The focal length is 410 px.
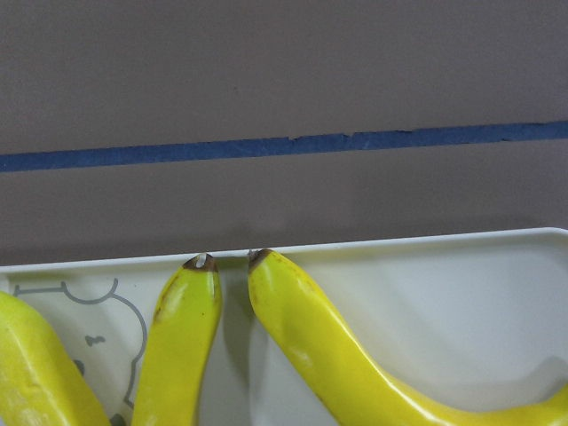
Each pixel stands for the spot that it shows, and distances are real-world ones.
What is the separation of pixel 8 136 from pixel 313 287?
18.9cm

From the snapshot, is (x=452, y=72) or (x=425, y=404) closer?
(x=425, y=404)

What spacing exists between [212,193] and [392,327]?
0.407 ft

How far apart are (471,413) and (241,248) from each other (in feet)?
0.508

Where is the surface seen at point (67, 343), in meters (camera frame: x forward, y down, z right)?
(0.227, 0.071, -0.120)

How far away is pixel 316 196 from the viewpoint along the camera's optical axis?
23.0 cm

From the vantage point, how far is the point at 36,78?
23.1cm

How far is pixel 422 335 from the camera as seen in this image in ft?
0.745

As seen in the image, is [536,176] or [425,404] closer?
[425,404]

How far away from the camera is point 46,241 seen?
0.229 meters

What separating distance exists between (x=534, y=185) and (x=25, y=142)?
28.6 centimetres

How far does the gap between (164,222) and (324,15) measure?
0.146 metres

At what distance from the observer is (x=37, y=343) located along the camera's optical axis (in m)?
0.206

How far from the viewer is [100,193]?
230mm

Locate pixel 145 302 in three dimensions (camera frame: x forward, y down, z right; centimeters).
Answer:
(22.7, 4.8, -7.7)

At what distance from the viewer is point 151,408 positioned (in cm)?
19.2

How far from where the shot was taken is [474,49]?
0.758 ft

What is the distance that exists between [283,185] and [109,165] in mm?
98

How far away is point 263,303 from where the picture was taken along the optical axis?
199 millimetres

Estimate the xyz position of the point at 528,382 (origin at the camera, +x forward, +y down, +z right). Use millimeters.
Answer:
(226, 92, 135)
